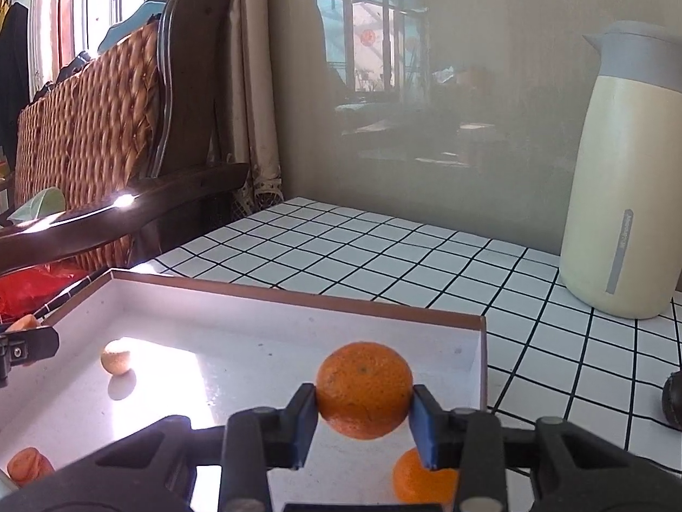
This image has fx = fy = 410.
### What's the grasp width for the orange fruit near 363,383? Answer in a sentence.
For the orange fruit near 363,383, the width is 3.2 cm.

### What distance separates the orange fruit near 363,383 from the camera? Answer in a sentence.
The orange fruit near 363,383 lies at roughly 13.1 cm from the camera.

